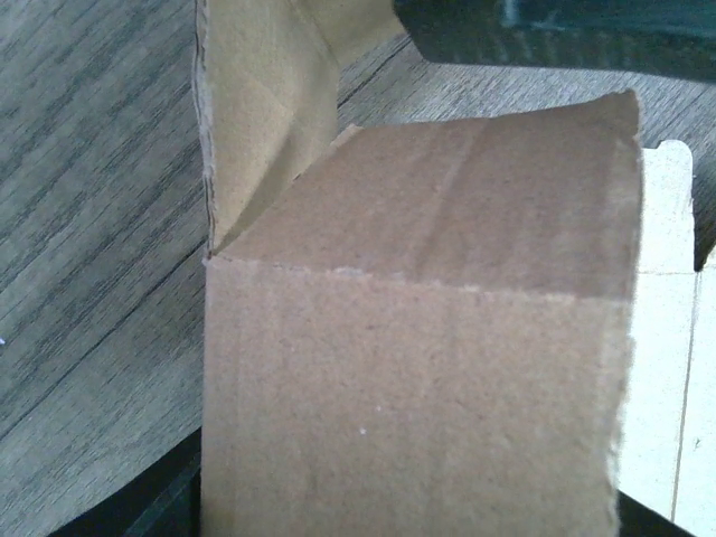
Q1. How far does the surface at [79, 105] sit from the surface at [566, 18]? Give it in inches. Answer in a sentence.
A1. The surface at [79, 105] lies at a distance from the surface at [566, 18] of about 5.4 inches.

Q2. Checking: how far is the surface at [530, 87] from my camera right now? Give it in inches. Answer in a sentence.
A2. The surface at [530, 87] has a depth from the camera of 6.2 inches.

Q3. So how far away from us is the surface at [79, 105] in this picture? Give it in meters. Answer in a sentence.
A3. Seen from the camera, the surface at [79, 105] lies at a depth of 0.132 meters.

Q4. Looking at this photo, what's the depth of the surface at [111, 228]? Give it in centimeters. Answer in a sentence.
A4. Seen from the camera, the surface at [111, 228] lies at a depth of 13.7 centimeters.

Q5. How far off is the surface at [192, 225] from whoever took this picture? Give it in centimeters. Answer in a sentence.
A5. The surface at [192, 225] has a depth from the camera of 14.1 centimeters.

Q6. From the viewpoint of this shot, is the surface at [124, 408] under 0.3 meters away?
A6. yes

